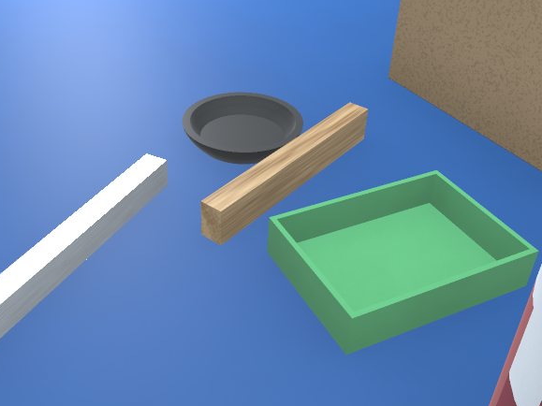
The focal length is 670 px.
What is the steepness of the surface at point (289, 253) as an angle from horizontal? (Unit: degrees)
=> 90 degrees
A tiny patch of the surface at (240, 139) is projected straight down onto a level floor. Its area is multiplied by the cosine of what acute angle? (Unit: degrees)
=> 0 degrees
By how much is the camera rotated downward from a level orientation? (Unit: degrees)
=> 36 degrees
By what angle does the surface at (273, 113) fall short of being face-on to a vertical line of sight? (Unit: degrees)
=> 56 degrees
